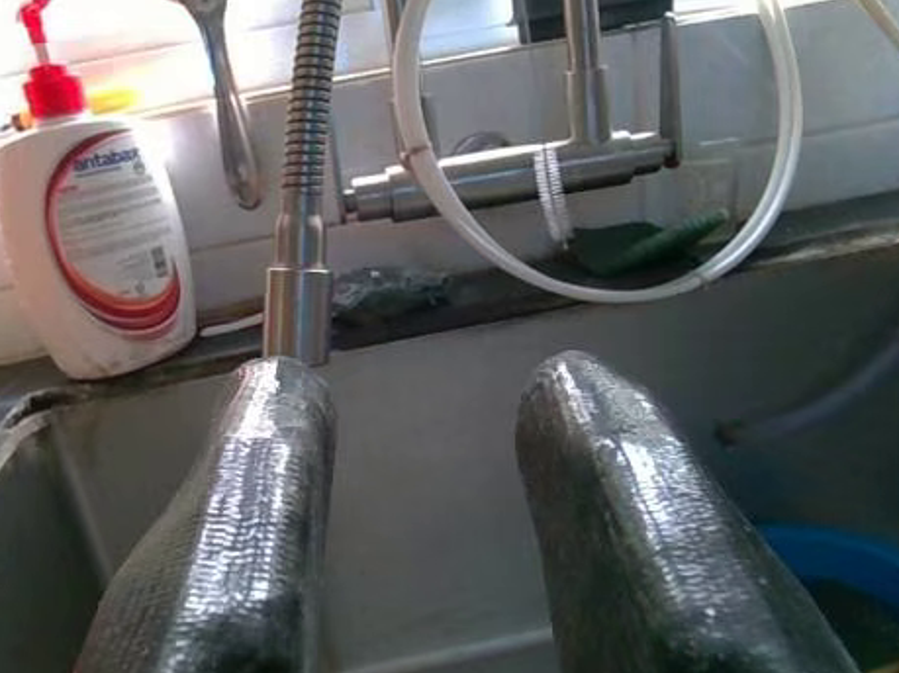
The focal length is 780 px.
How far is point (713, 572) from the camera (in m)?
0.060
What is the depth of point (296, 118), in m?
0.261
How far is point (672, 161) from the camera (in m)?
0.435
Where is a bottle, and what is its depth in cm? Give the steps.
Location: (83, 190)
Edges: (32, 1), (128, 370)
Span in the image = sqrt((128 - 32)^2 + (370 - 1)^2) = 381 px
Actual span: about 19.3 cm
Depth = focal length * actual span / span in the image = 780 * 19.3 / 381 = 39.5 cm
